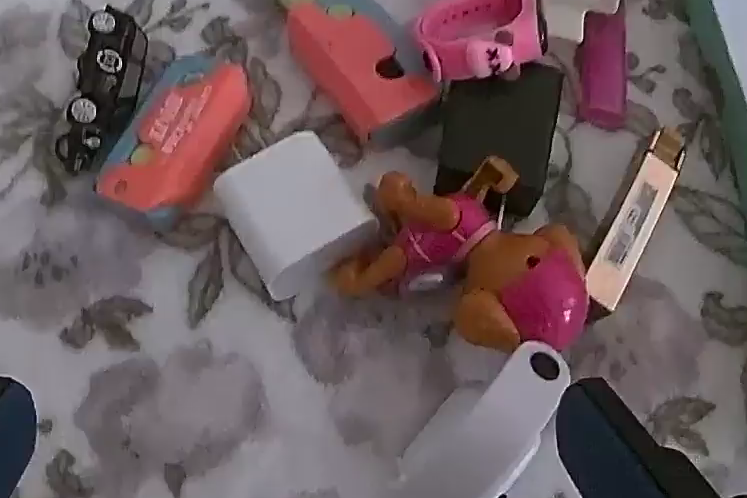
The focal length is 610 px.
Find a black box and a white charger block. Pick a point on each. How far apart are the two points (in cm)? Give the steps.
Black box: at (487, 117), depth ≈ 20.6 cm
White charger block: at (293, 207), depth ≈ 20.0 cm
Gap in the image plane ≈ 7.5 cm
Depth gap = 20.6 − 20.0 = 0.6 cm
Straight-line distance = √(gap in the image plane² + depth gap²) = √(7.5² + 0.6²) = 7.5 cm
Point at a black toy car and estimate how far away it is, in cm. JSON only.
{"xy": [109, 67], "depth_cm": 23.5}
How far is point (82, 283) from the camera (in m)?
0.225
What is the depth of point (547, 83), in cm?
20.7
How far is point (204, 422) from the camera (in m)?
0.197
